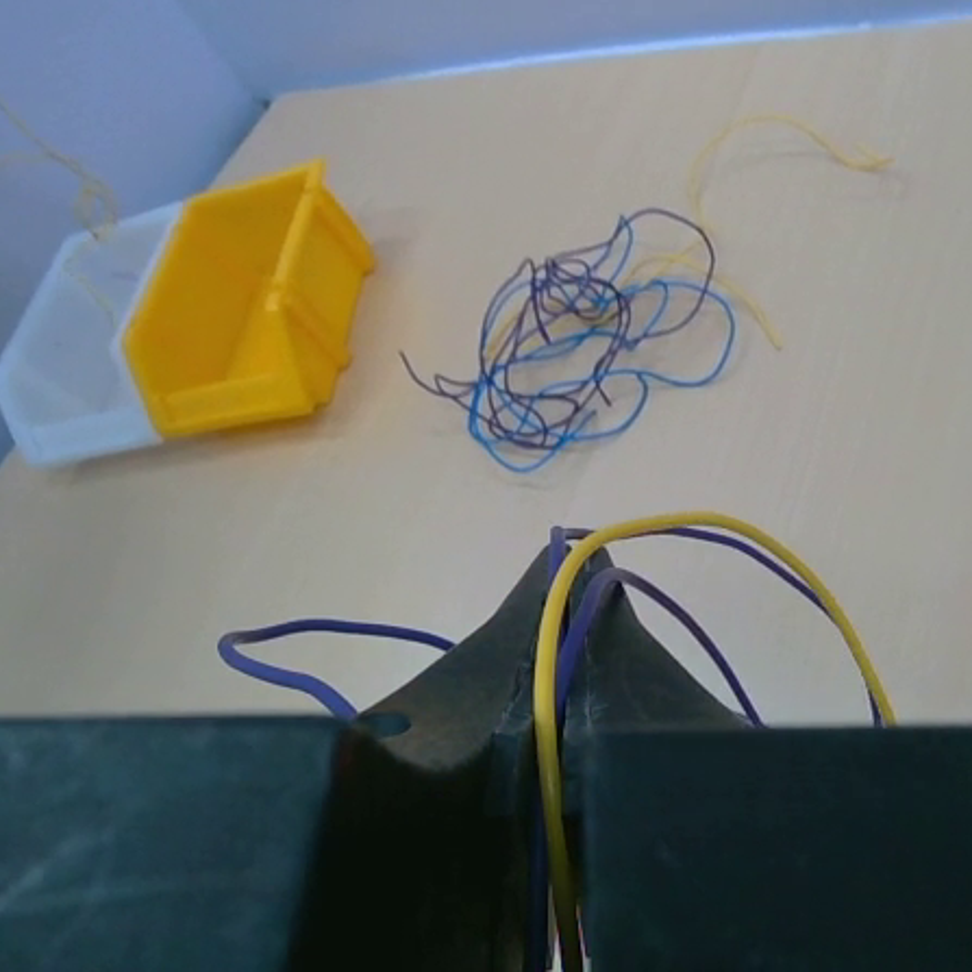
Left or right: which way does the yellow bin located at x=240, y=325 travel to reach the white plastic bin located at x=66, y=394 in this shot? left
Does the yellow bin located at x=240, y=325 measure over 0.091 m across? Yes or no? yes
